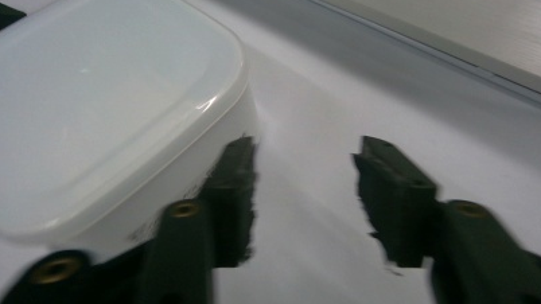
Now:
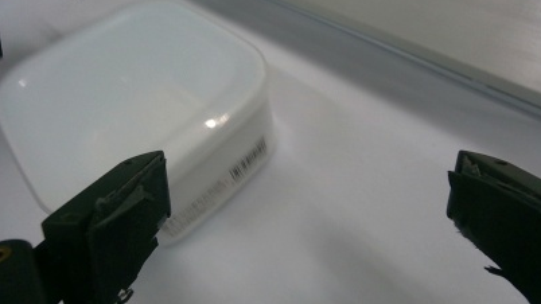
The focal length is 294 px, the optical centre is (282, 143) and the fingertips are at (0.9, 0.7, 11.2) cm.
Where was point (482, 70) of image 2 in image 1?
[489, 56]
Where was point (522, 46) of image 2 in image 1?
[533, 28]
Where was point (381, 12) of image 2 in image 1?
out of view
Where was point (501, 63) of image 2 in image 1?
[509, 49]
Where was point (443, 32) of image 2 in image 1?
[448, 14]
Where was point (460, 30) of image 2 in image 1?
[467, 11]
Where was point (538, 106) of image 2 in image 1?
out of view
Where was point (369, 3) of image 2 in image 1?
out of view
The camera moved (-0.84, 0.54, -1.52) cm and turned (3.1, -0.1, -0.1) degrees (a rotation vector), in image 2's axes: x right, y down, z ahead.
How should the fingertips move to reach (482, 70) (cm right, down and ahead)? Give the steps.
Match in image 1: (489, 56)
Lens distortion: small
Without the rotation = (489, 56) rotated by (-3.1, 0.1, 0.1) degrees = (487, 73)
Parallax in x = 487 − 482 = 5 px, too small to triangulate
Depth ≈ 18.5 cm
Right of the camera ≈ 12.8 cm
Down from the camera ≈ -4.7 cm
From the fingertips = (right, down, depth) − fingertips = (12.8, -4.7, 18.5) − (0.9, 0.7, 11.2) = (11.9, -5.4, 7.3) cm
Is that point where the fingertips would close? no
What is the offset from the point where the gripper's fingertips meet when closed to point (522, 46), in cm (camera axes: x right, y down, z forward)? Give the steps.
Match in image 1: (533, 28)
Lens distortion: small
Without the rotation = (533, 28) rotated by (-3.1, 0.1, 0.1) degrees = (529, 46)
Parallax in x = 529 − 522 = 7 px, too small to triangulate
Depth ≈ 19.2 cm
Right of the camera ≈ 15.9 cm
Down from the camera ≈ -6.4 cm
From the fingertips = (right, down, depth) − fingertips = (15.9, -6.4, 19.2) − (0.9, 0.7, 11.2) = (15.0, -7.1, 8.0) cm
Is that point where the fingertips would close? no
